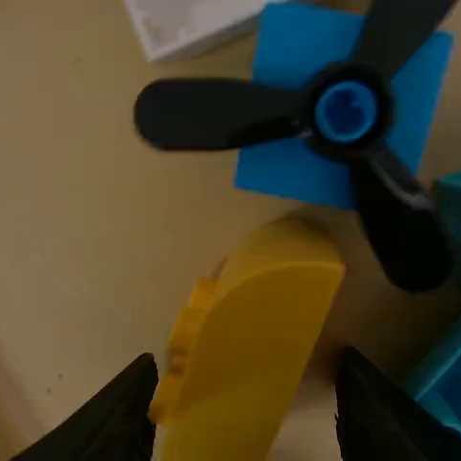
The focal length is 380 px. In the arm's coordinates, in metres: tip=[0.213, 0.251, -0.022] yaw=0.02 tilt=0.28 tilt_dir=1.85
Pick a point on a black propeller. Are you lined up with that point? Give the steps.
Black propeller: at (347, 110)
Where the gripper would land: (247, 370)
Error right in the picture: about 0.018 m
Error up in the picture: about 0.060 m
Picture right, in the arm's axes = (cos(yaw), sin(yaw)) = (cos(0.02), sin(0.02)) = (1.000, 0.020)
Picture up, in the arm's axes = (-sin(yaw), cos(yaw)) = (-0.020, 1.000)
Move = error right * picture right + error up * picture up = 0.018 * (1.000, 0.020) + 0.060 * (-0.020, 1.000) = (0.017, 0.060) m
New position = tip + move = (0.213, 0.251) + (0.017, 0.060) = (0.230, 0.311) m
Distance to move = sqrt(0.017^2 + 0.060^2) = 0.062 m
Lined up (within 0.02 m)? 0.062 >= 0.02, so no
